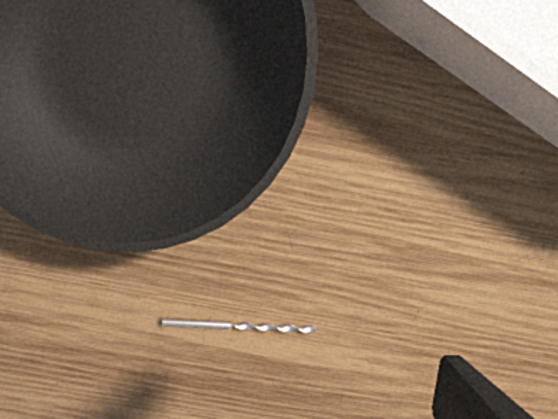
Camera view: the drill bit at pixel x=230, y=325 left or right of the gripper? right
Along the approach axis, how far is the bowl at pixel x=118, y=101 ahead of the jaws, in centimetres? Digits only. 8.3
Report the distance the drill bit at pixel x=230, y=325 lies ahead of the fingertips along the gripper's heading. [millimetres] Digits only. 80
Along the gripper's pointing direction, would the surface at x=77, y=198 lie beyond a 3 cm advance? yep
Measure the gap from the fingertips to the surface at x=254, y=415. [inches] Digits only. 4.4
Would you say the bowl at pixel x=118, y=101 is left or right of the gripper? left
